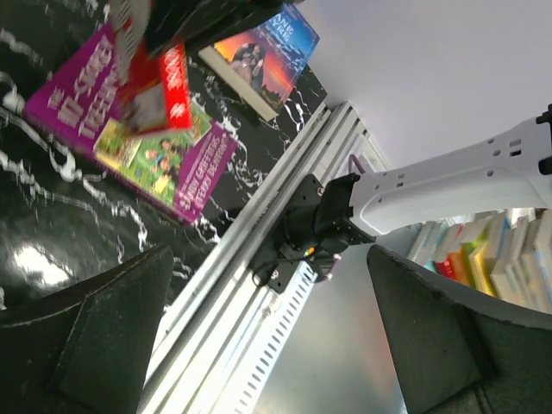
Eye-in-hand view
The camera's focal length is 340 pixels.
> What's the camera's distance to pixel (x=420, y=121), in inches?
~25.2 in
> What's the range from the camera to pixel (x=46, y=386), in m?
~0.067 m
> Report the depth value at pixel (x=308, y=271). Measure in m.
~0.535 m
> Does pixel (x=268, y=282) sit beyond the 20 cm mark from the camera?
yep
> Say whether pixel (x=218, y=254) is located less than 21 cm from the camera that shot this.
nope
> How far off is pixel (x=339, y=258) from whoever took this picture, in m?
~0.573 m
